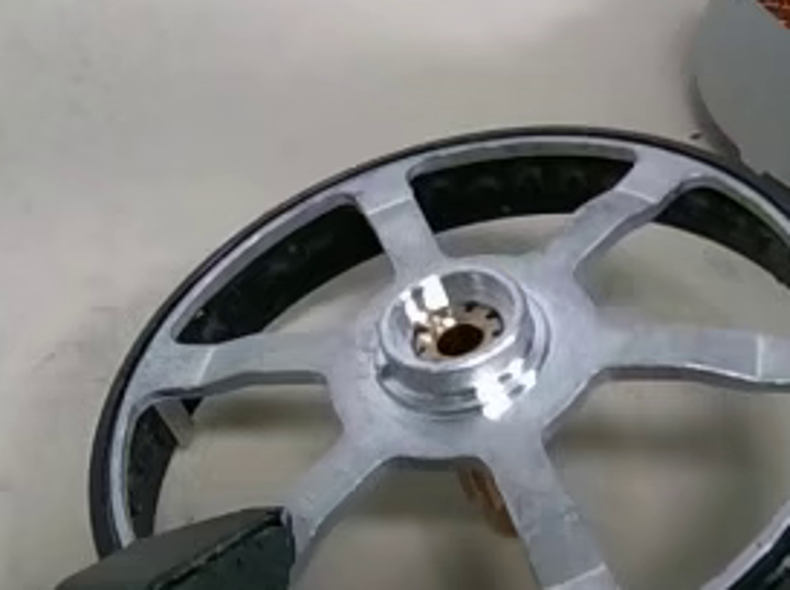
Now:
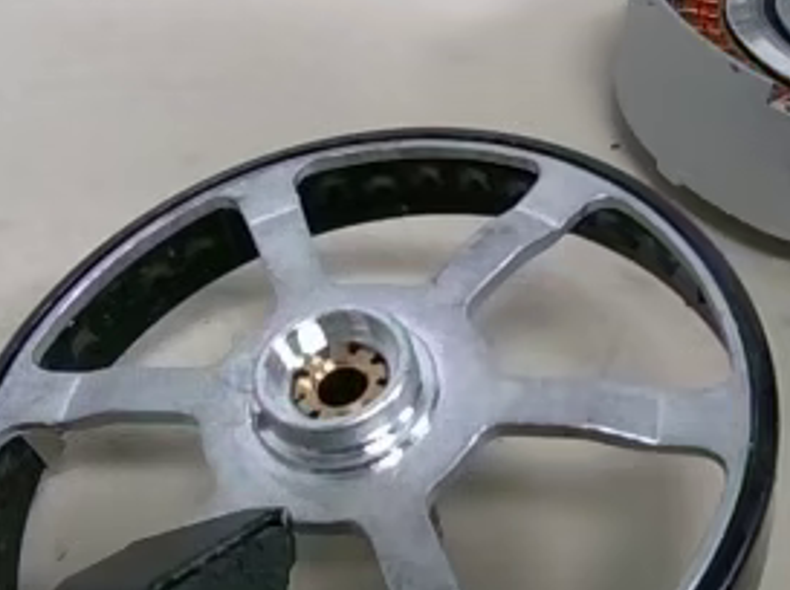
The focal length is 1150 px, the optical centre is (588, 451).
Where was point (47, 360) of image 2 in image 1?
[182, 338]
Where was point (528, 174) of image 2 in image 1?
[624, 164]
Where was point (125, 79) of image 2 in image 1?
[227, 75]
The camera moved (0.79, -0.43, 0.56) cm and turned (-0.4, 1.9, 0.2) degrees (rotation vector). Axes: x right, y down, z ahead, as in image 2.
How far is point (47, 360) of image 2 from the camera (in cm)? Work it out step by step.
In image 1: (182, 338)
Lens distortion: small
Without the rotation = (182, 338) rotated by (0.4, -1.9, -0.2) degrees = (138, 330)
Shift in x = 138 − 47 = 91 px
Pixels from centre = 138 − 588 = -450 px
Depth = (focal length × move right − pixels from centre × move ahead) / shift = (1150 × 0.79 − (-450) × 0.56) / 91 = (908.5 − (-252)) / 91 = 1160.5 / 91 = 12.8 cm
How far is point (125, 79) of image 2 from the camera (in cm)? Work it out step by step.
In image 1: (227, 75)
Lens distortion: small
Without the rotation = (227, 75) rotated by (0.4, -1.9, -0.2) degrees = (182, 63)
Shift in x = 182 − 125 = 57 px
Pixels from centre = 182 − 588 = -406 px
Depth = (focal length × move right − pixels from centre × move ahead) / shift = (1150 × 0.79 − (-406) × 0.56) / 57 = (908.5 − (-227.36)) / 57 = 1135.86 / 57 = 19.9 cm
